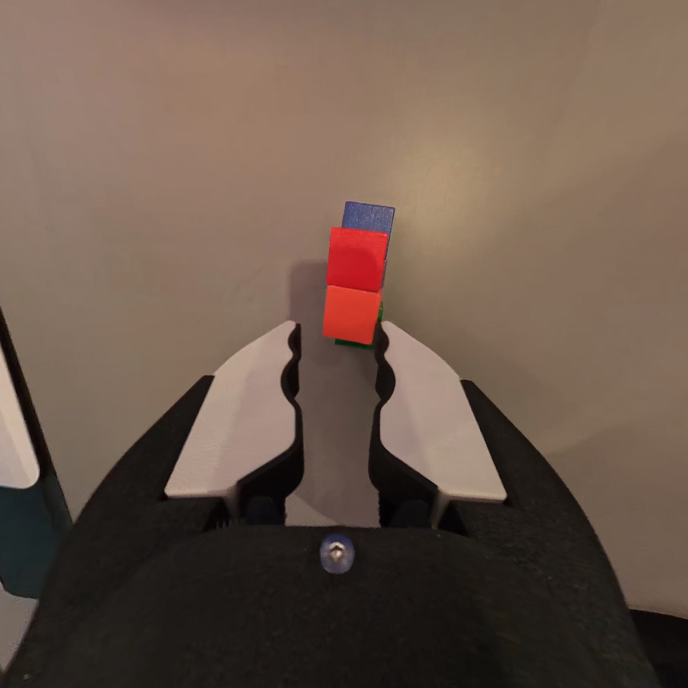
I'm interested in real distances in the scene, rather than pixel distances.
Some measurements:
direct distance point <531, 421>–point <44, 20> - 37.1cm
camera range gap point <649, 413> over point <488, 490> - 12.7cm
point <44, 20> depth value - 16.1cm
